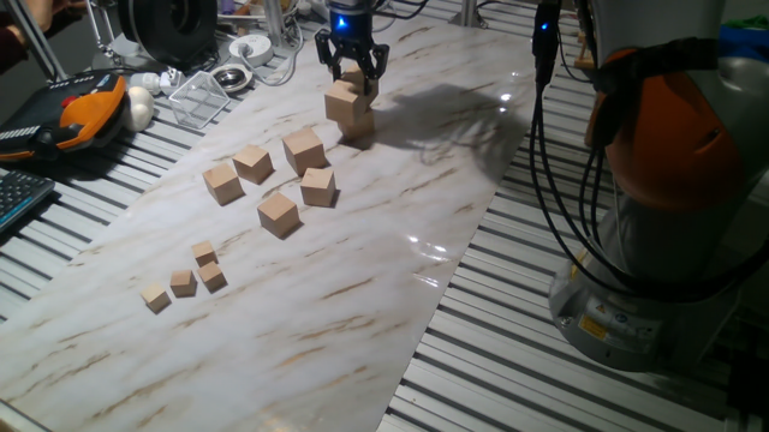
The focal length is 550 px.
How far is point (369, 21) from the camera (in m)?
0.959
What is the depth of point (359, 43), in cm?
98.9
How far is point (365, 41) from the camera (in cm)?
98.1
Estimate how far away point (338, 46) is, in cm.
100.3
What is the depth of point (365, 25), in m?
0.956
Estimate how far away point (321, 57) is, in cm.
104.4
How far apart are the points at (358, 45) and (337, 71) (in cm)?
9.0
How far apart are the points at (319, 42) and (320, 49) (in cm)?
1.4
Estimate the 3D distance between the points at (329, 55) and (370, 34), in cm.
11.1
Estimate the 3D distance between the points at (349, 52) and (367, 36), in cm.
5.4
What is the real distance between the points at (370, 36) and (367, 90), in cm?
10.7
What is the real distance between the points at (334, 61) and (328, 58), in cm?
1.9
